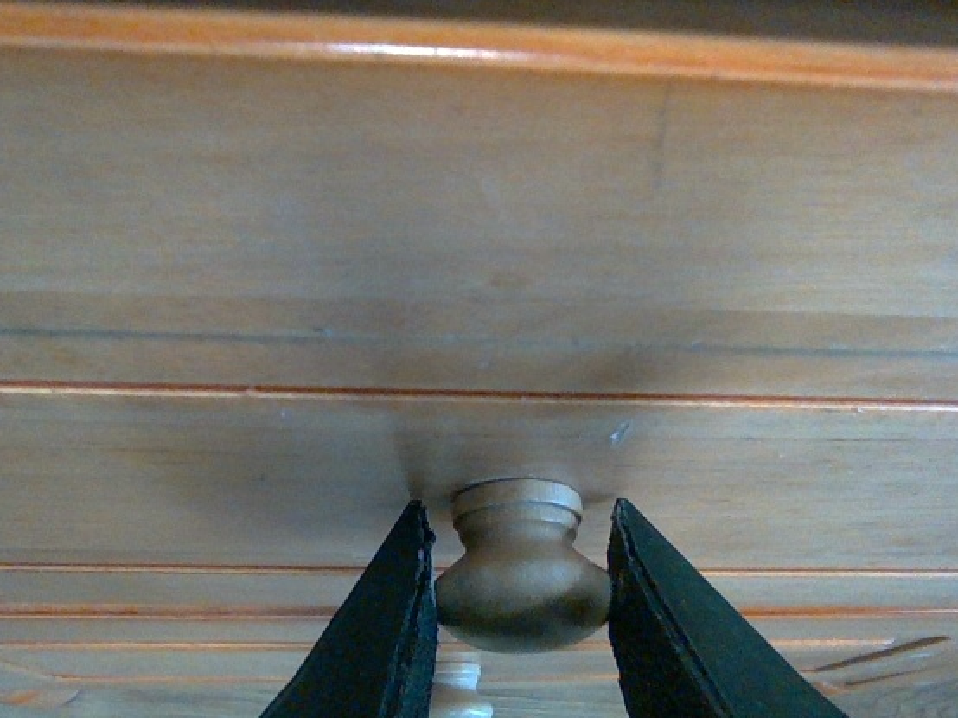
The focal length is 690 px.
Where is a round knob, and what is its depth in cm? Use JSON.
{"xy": [521, 592], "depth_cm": 8.3}
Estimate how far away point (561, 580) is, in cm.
8.4
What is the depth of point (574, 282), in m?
0.059
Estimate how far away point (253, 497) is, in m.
0.092
